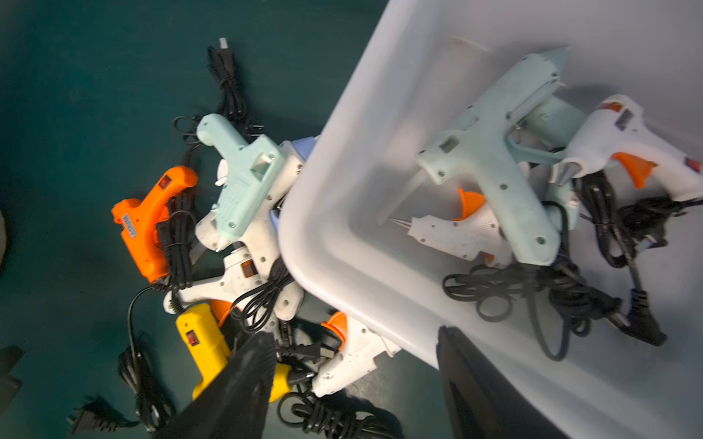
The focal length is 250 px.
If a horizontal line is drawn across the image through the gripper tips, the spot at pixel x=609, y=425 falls below it.
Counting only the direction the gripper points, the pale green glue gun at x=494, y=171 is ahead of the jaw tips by 15.3 centimeters.
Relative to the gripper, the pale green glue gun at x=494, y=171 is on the right.
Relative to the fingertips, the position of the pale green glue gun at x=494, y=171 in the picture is higher.
